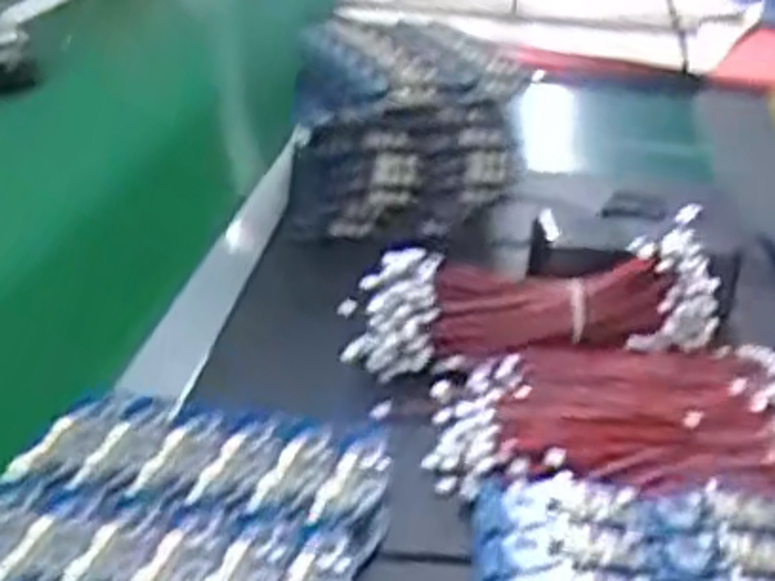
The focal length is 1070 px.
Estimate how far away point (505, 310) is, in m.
0.599
